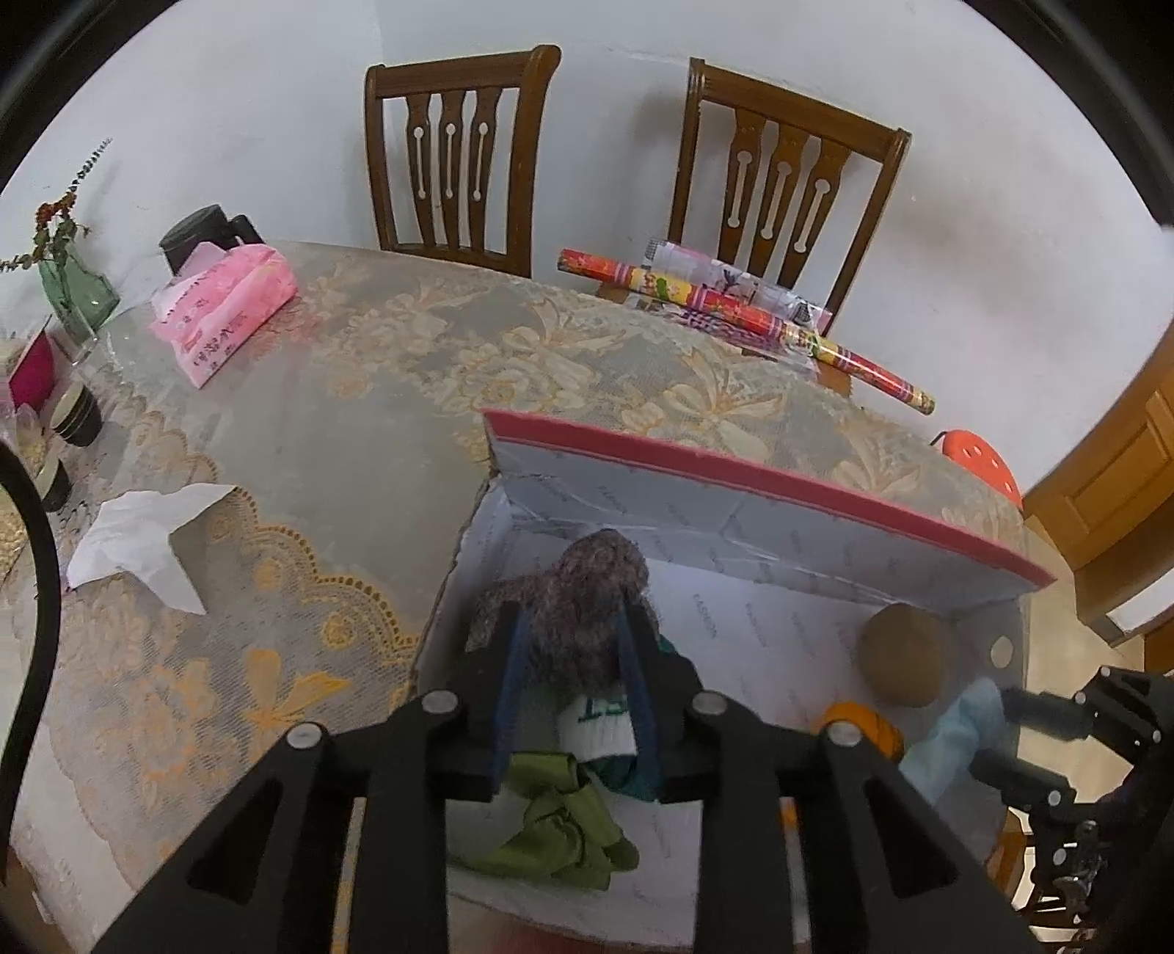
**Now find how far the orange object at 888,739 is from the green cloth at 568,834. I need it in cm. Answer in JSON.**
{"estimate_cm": 14.6}

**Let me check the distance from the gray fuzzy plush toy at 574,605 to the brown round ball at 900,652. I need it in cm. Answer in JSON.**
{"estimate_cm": 15.7}

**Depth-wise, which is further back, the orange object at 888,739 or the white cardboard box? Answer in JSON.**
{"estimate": "white cardboard box"}

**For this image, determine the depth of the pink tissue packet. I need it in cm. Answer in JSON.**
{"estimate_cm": 26.2}

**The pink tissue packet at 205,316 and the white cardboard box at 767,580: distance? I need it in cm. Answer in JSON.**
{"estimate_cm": 45.2}

